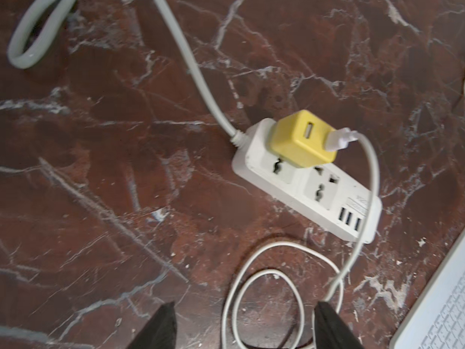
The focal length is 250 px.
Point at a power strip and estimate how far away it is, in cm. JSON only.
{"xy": [319, 189], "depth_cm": 23.6}
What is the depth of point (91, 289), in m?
0.185
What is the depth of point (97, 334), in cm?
18.4
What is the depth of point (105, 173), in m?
0.196
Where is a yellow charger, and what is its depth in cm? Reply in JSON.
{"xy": [300, 133], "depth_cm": 17.9}
